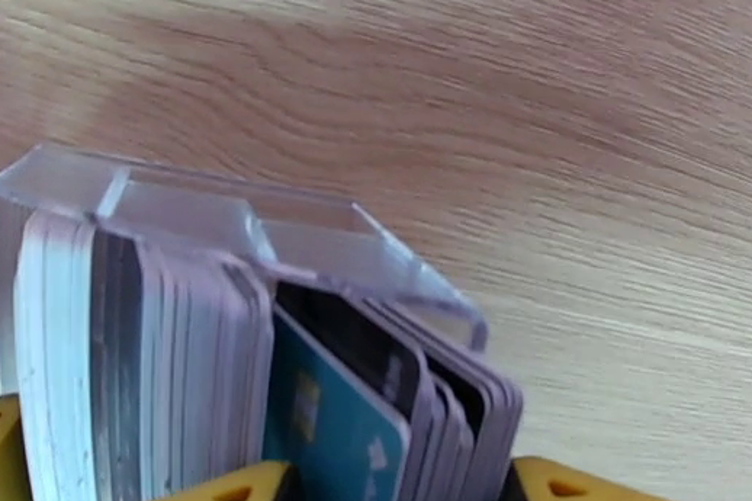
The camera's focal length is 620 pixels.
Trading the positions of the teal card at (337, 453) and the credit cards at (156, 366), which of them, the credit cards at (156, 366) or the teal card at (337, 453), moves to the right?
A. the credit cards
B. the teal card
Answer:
A.
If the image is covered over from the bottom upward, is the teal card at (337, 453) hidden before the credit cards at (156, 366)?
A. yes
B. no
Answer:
A.
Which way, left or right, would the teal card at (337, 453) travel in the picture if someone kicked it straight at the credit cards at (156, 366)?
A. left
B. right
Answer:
A.
